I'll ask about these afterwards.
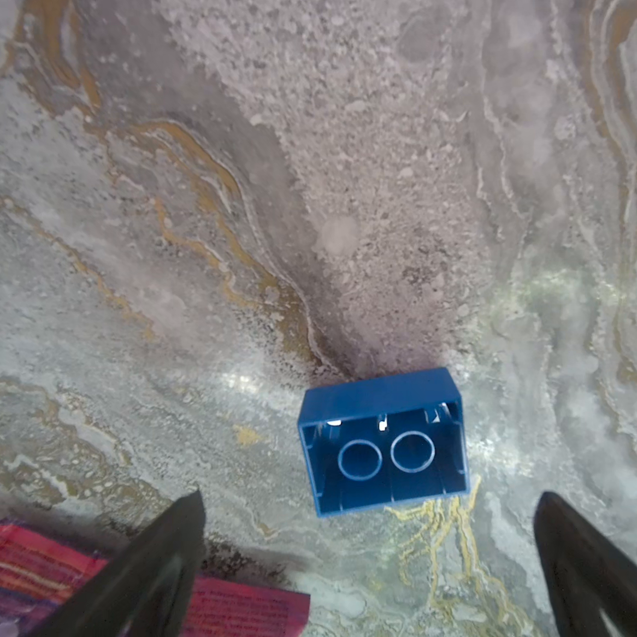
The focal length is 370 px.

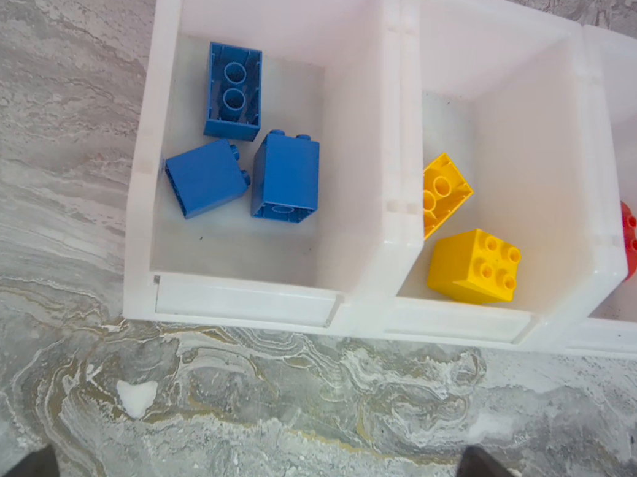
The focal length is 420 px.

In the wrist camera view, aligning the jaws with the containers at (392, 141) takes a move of 2.6 inches to the right and 1.4 inches up.
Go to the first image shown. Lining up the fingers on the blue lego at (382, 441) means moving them 0.2 inches to the right and 0.1 inches up.
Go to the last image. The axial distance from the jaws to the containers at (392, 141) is 5.2 inches.
